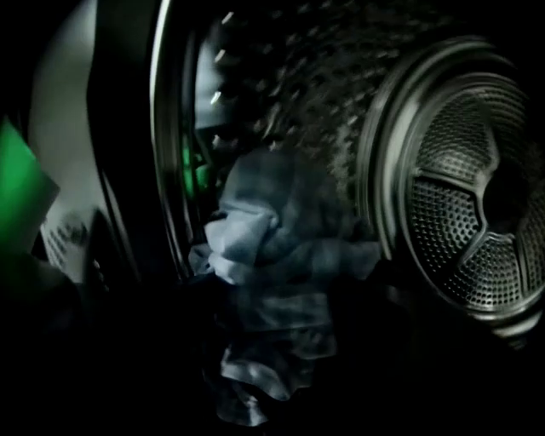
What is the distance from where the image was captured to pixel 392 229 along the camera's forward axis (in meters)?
0.210

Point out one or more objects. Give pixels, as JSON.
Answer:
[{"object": "crumpled pale blue cloth", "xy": [264, 248]}]
